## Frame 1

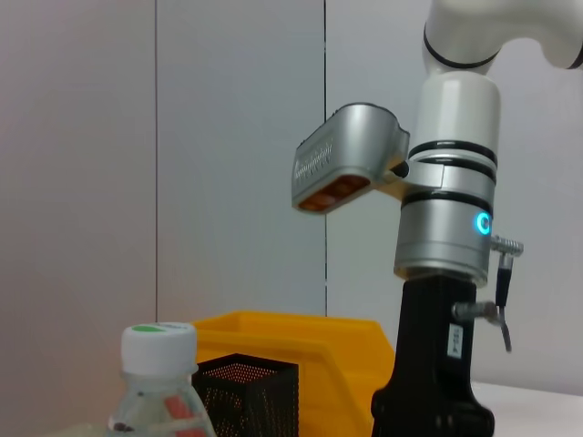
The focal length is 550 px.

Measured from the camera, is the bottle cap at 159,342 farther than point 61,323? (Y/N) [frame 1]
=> N
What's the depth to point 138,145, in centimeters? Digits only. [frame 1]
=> 62.3
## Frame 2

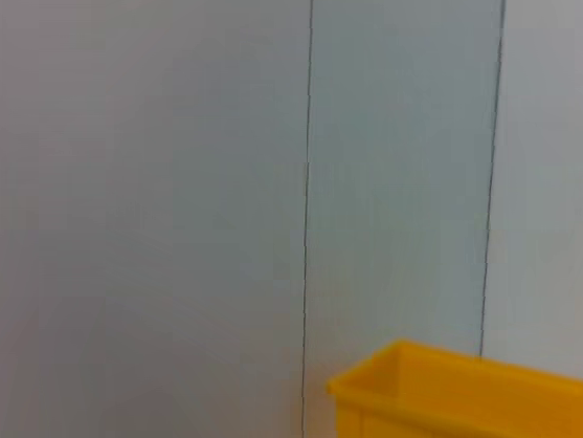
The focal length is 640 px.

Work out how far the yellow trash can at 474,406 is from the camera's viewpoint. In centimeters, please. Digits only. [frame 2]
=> 60.5
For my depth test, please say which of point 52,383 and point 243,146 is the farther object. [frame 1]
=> point 243,146
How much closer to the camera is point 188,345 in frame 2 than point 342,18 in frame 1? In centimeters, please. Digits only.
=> 49.0
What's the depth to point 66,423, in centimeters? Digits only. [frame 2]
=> 41.3
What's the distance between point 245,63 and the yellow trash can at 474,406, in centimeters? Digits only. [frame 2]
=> 38.0
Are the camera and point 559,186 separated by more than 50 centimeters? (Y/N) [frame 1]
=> Y
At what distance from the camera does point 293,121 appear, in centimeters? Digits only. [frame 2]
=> 55.0
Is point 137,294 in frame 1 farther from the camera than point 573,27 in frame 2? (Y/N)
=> N
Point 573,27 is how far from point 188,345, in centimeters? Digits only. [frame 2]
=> 63.4
